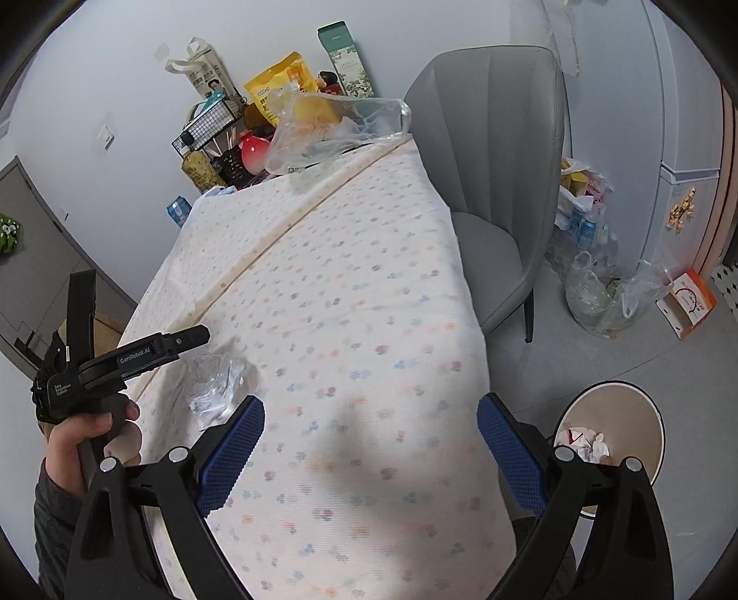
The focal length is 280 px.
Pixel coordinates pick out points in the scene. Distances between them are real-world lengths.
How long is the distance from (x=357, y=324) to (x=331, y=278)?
0.07 metres

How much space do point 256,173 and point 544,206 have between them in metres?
0.72

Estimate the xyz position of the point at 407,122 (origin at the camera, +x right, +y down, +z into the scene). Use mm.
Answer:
(57, -292, 351)

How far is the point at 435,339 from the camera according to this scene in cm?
19.3

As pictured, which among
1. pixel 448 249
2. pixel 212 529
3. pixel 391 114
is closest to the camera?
pixel 212 529

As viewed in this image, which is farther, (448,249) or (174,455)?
(448,249)

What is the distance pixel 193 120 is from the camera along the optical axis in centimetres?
63.1

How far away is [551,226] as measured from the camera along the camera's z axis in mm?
439

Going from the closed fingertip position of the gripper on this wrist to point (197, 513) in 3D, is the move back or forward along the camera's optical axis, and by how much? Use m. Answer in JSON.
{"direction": "back", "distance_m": 0.084}

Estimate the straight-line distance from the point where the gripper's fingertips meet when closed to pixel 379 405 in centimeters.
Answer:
5.4

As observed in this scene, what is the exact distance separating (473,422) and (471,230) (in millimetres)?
637

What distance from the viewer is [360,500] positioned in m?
0.14

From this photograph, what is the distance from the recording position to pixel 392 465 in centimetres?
15.1

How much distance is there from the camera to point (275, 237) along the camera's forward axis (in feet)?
1.23

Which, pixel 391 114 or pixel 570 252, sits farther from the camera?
pixel 570 252

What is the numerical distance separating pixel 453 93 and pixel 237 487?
2.704 ft

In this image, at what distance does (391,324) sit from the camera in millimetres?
214

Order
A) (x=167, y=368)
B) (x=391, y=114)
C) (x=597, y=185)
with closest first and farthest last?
(x=167, y=368) → (x=391, y=114) → (x=597, y=185)

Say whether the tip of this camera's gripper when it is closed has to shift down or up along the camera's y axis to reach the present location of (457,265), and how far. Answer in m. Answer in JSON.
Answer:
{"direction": "up", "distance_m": 0.082}

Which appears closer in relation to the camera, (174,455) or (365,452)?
(174,455)

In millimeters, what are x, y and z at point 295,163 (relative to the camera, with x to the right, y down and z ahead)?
(-114, -237, 382)

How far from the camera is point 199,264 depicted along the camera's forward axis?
1.559 ft

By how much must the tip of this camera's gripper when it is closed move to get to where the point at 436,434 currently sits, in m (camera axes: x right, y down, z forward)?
(0.038, 0.032, 0.024)

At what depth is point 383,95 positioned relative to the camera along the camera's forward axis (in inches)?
28.86

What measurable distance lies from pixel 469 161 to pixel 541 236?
0.965ft

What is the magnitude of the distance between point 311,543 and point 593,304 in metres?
0.98

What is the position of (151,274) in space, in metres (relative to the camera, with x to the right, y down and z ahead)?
(-1.296, -0.251, 1.307)
